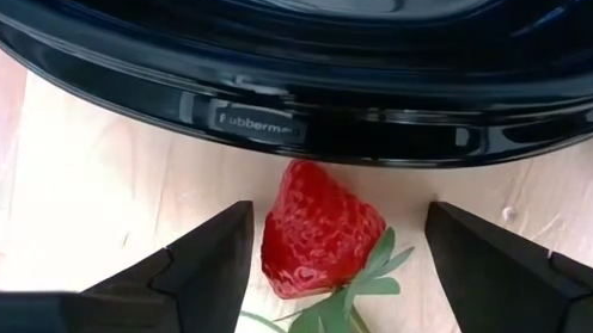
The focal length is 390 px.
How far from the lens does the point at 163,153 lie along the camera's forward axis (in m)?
0.101

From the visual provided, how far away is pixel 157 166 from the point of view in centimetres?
10.2

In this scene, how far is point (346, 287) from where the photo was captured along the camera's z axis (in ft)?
0.327

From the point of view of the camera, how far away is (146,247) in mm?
109

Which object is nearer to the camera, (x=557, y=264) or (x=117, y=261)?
(x=557, y=264)

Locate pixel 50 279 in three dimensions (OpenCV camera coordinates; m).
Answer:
(-0.071, 0.033, 0.113)

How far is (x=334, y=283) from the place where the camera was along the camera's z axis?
0.095 m

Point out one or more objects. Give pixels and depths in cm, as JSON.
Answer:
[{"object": "strawberry", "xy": [316, 230], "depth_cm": 9.2}]

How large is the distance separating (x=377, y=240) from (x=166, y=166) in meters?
0.057

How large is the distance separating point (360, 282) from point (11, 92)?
104 mm

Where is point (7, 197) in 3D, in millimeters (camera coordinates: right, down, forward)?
(-81, 9, 108)

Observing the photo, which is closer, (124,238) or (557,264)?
(557,264)

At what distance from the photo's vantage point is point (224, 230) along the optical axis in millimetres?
85

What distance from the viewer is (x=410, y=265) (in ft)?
0.339

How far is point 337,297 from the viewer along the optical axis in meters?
0.102

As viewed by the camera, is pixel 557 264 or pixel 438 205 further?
pixel 438 205

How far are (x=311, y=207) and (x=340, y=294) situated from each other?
26 millimetres
